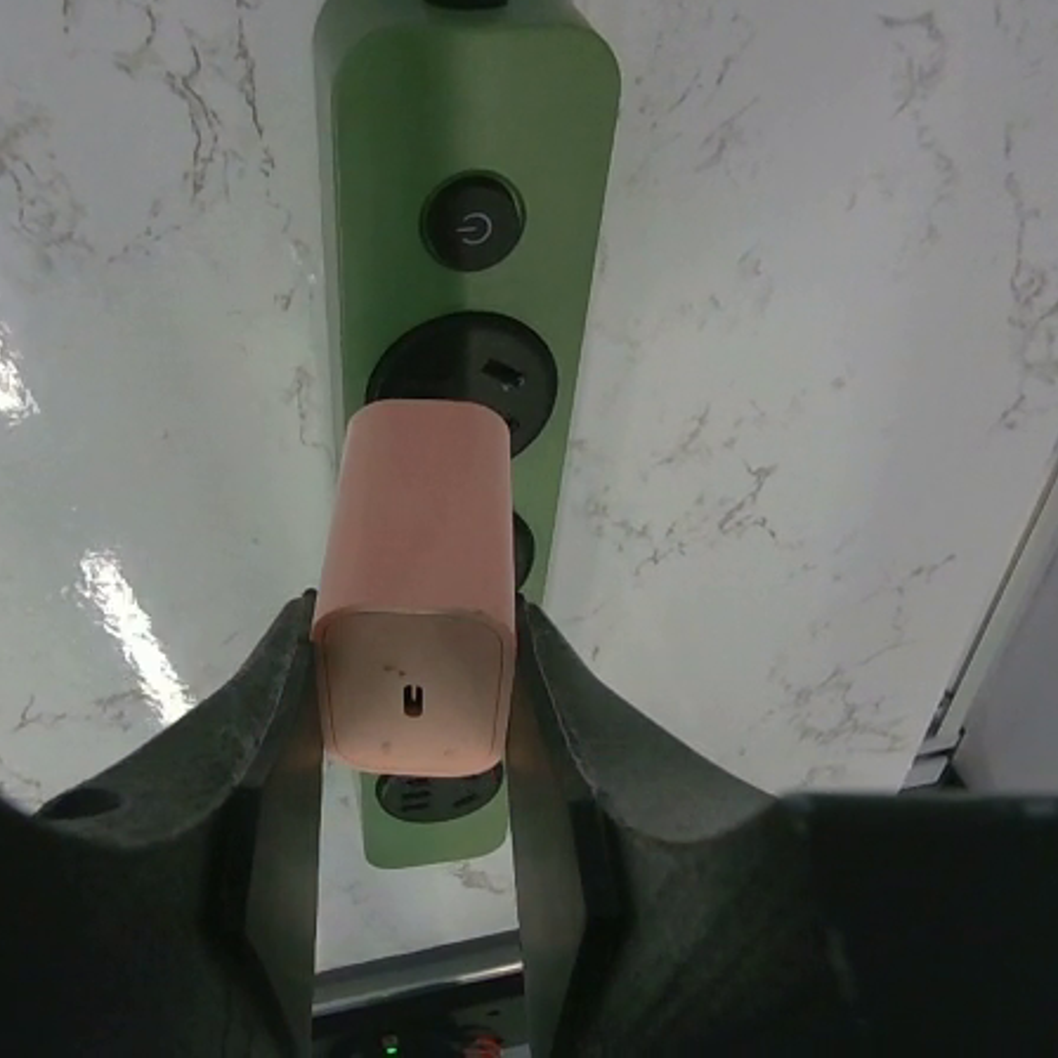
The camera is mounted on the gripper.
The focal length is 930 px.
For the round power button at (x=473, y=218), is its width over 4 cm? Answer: no
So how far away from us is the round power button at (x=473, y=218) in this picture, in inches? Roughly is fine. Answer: 6 in
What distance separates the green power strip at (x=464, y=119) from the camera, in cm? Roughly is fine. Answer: 14 cm
